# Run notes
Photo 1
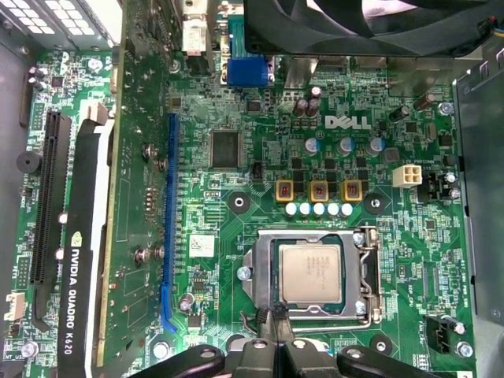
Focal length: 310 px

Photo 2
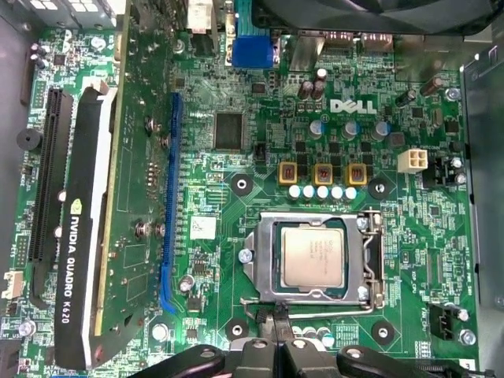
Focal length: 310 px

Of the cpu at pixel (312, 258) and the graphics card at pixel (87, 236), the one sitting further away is the cpu.
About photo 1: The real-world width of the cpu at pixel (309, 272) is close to 3.1 cm.
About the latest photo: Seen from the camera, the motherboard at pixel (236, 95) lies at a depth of 17.6 cm.
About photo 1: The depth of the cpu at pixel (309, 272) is 16.2 cm.
